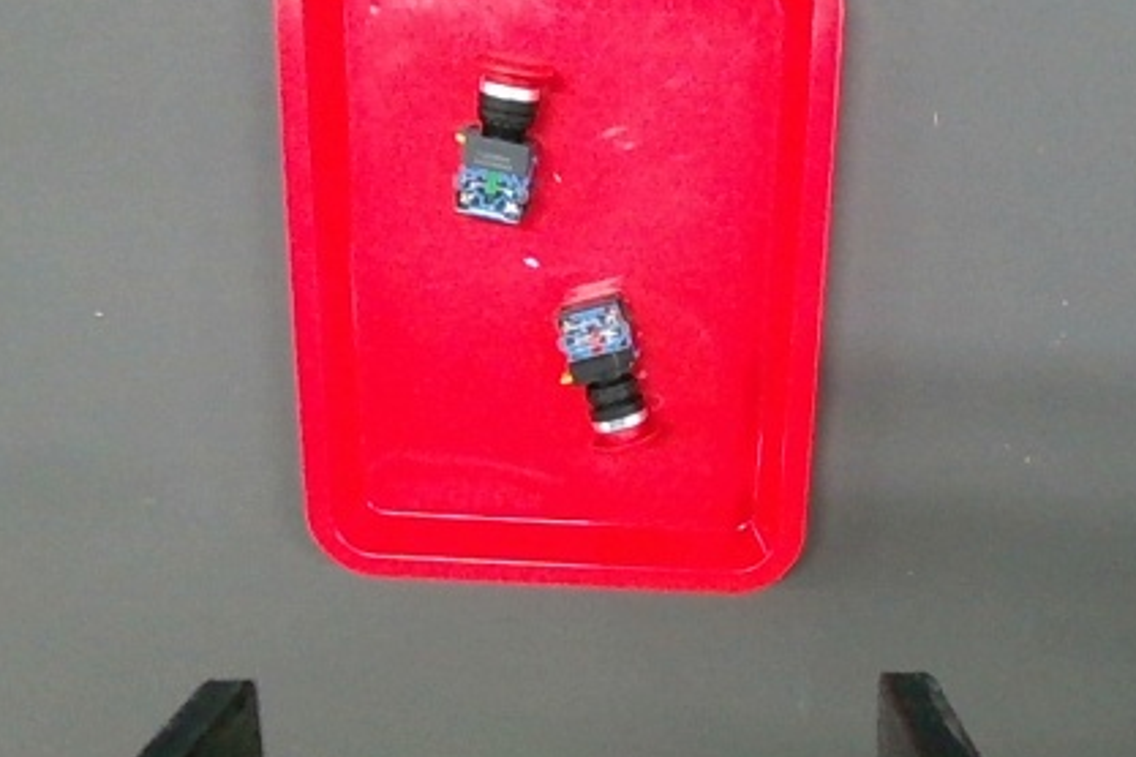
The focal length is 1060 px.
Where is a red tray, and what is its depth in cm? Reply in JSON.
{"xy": [459, 464], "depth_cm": 57.8}
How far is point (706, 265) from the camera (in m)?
0.543
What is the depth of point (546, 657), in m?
0.608
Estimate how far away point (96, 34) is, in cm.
52.7
